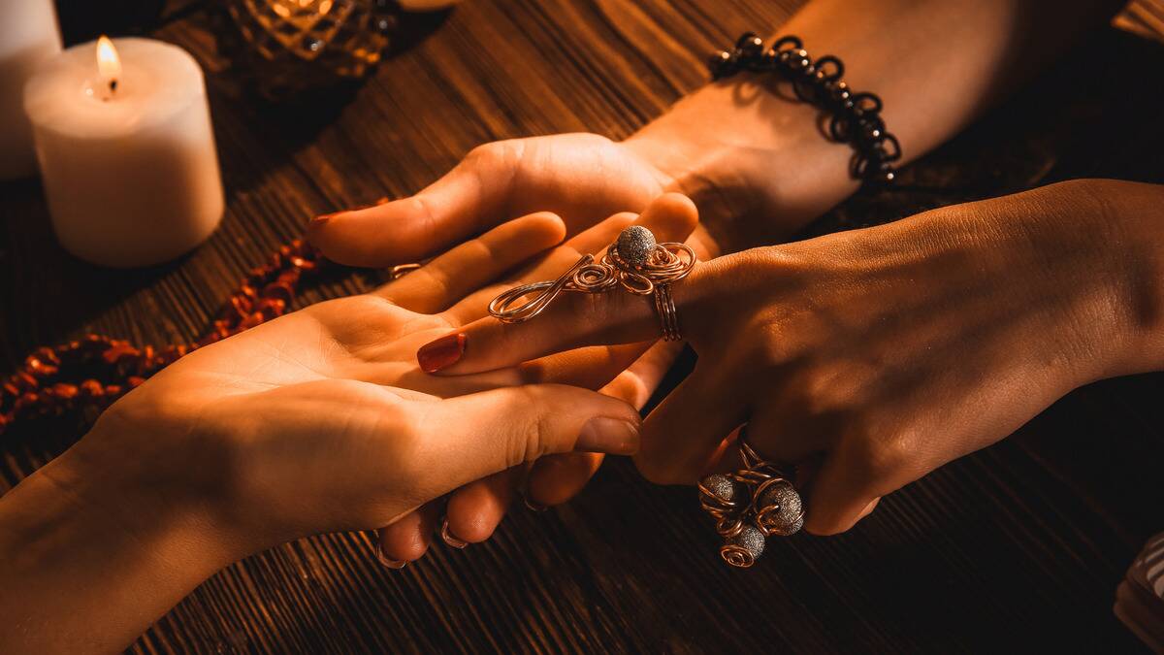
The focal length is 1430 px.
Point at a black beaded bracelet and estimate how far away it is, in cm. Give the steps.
Pixel: (820, 94)
Endpoints: (740, 36), (898, 157)
Apparent size = √((898 − 740)² + (157 − 36)²) = 199 px
True size ≈ 7.0 cm
Distance from the camera = focal length × true size ÷ apparent size = 1430 × 7.0 ÷ 199 = 50.3 cm
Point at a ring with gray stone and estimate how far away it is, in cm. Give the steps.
Pixel: (751, 506)
Endpoints: (745, 427), (745, 567)
Apparent size = 567 − 427 = 140 px
True size ≈ 3.8 cm
Distance from the camera = focal length × true size ÷ apparent size = 1430 × 3.8 ÷ 140 = 38.8 cm
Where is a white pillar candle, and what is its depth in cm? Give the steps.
Pixel: (124, 151)
Endpoints: (99, 40), (152, 264)
Apparent size = √((152 − 99)² + (264 − 40)²) = 230 px
True size ≈ 7.2 cm
Distance from the camera = focal length × true size ÷ apparent size = 1430 × 7.2 ÷ 230 = 44.8 cm
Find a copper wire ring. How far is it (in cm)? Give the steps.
Pixel: (607, 278)
Endpoints: (489, 303), (694, 266)
Apparent size = √((694 − 489)² + (303 − 266)²) = 208 px
True size ≈ 5.8 cm
Distance from the camera = focal length × true size ÷ apparent size = 1430 × 5.8 ÷ 208 = 39.9 cm
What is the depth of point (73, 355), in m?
0.442
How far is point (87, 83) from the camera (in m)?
0.448
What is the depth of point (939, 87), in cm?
50.6
